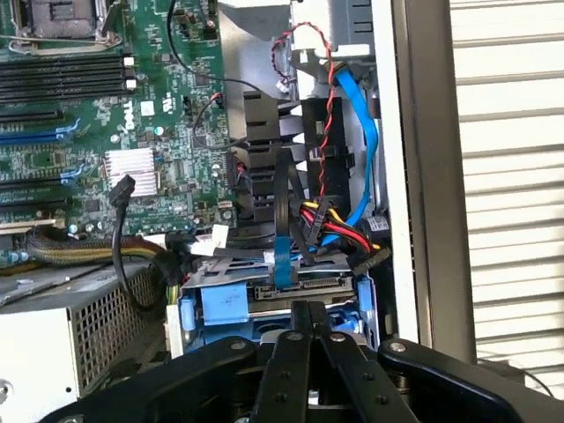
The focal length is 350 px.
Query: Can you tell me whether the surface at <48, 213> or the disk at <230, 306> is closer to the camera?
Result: disk at <230, 306>
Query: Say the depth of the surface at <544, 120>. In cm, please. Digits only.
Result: 38.2
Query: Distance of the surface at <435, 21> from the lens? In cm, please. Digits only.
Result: 18.9
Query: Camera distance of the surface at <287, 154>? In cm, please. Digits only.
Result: 20.0
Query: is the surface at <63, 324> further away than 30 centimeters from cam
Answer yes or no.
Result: no
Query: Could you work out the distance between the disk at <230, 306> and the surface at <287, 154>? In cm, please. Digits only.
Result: 9.4
